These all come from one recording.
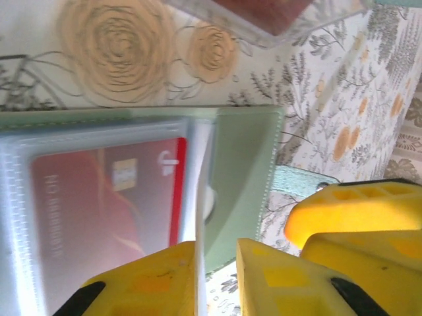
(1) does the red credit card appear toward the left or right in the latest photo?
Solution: left
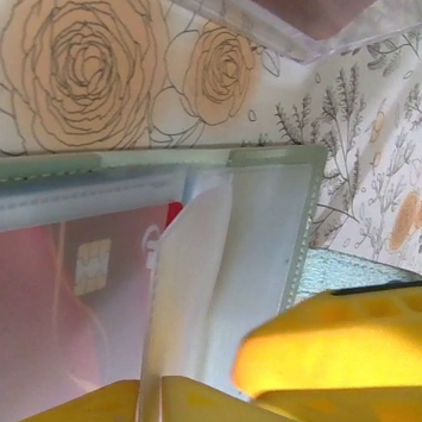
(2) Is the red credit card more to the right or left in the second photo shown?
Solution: left
